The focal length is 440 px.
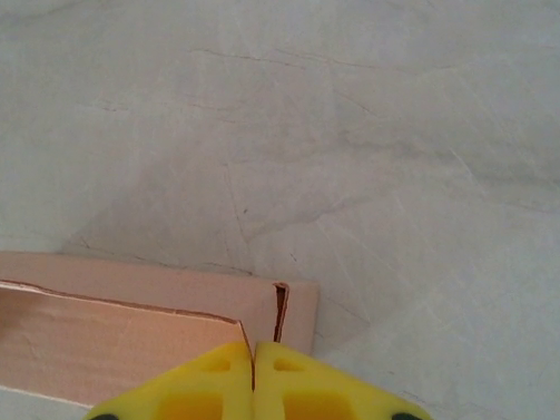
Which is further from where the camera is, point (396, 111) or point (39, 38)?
point (39, 38)

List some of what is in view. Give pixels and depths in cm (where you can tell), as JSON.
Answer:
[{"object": "paper box", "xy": [62, 334]}, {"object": "tabletop", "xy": [341, 100], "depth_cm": 22.5}]

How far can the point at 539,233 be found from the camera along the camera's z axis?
20.2 centimetres

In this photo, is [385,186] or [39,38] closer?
[385,186]

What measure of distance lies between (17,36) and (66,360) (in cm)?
24.0

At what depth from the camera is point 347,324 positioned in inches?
8.31

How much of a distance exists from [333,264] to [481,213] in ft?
0.234

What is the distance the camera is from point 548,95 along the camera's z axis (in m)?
0.208

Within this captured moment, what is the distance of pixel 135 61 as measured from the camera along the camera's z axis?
249 mm

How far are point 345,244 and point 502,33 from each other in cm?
12.6

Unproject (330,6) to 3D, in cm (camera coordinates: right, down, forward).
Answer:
(2.6, -10.8, 23.2)

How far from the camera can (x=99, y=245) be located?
239 mm

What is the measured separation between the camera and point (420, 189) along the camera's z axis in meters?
0.213

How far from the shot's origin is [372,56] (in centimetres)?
22.4

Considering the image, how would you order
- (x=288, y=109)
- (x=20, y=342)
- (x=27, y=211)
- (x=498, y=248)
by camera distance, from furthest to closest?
(x=27, y=211)
(x=288, y=109)
(x=498, y=248)
(x=20, y=342)

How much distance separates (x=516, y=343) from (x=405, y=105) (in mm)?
119

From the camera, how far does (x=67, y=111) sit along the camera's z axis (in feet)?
0.831

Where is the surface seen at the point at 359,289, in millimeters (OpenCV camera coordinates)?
(37, 38, 212)
